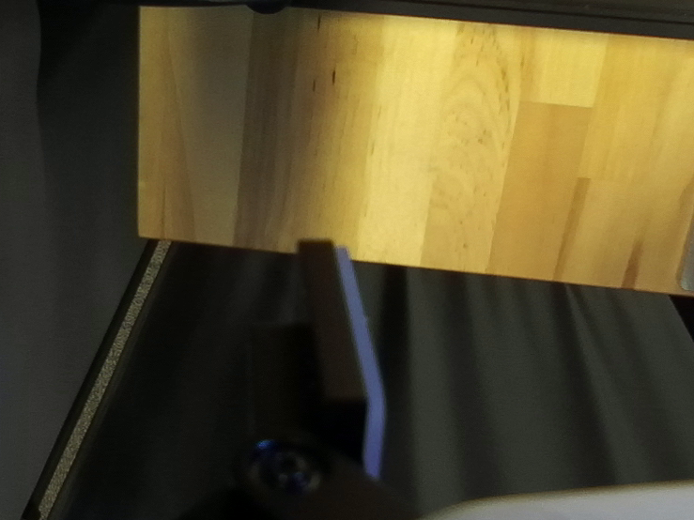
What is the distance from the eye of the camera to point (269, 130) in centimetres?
51.4

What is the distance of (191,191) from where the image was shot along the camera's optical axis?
20.85 inches

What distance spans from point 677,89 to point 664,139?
0.03 m

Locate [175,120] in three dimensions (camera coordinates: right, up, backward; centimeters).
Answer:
(-9.0, 7.3, -51.4)

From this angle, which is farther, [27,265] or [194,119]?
[27,265]

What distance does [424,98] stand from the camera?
1.651 feet

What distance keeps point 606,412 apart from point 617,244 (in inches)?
8.56

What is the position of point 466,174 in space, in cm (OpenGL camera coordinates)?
(5.9, 4.3, -52.1)

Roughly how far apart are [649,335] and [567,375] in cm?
8.4

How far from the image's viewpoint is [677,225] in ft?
1.73

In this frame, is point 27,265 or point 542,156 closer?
point 542,156

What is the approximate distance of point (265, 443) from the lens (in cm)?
10.6

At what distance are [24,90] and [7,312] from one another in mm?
136

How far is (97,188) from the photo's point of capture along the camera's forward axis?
29.17 inches

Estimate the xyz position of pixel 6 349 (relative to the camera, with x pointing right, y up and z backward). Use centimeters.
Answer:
(-21.4, -5.6, -60.4)

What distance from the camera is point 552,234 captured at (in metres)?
0.53

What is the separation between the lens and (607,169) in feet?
1.70

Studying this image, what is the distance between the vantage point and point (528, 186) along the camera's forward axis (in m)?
0.52

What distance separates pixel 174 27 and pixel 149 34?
0.52 inches

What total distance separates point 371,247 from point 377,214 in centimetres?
1.9
